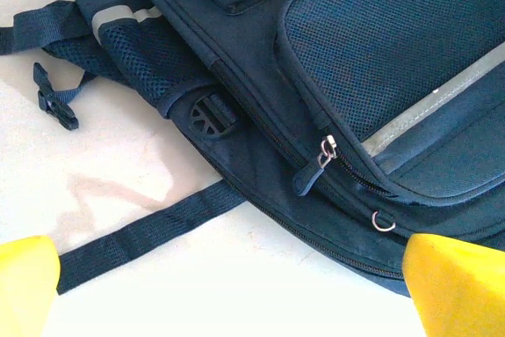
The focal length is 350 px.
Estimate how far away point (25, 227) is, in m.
0.25
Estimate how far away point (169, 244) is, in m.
0.26
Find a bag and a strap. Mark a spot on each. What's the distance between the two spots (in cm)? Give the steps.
Bag: at (322, 53), depth ~ 20.0 cm
Strap: at (131, 242), depth ~ 25.3 cm
Offset in the image plane ~ 17.9 cm
Depth offset = 25.3 - 20.0 = 5.3 cm
Straight-line distance = sqrt(offset in the image plane**2 + depth offset**2) = sqrt(17.9**2 + 5.3**2) = 18.7 cm
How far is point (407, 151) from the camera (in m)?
0.19
